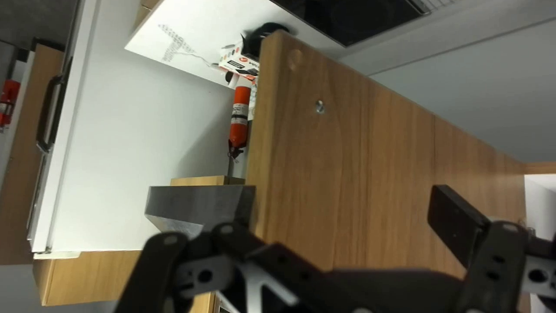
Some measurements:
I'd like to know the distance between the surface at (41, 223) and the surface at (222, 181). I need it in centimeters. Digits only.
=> 72.5
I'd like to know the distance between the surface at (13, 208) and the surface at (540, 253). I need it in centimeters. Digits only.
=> 374.8
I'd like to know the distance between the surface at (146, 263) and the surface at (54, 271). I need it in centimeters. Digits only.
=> 179.0
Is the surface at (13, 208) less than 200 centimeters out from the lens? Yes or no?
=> No
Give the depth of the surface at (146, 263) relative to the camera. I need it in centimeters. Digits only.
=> 9.7
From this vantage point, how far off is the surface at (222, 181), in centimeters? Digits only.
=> 104.5
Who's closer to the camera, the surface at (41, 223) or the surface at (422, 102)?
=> surface at (422, 102)
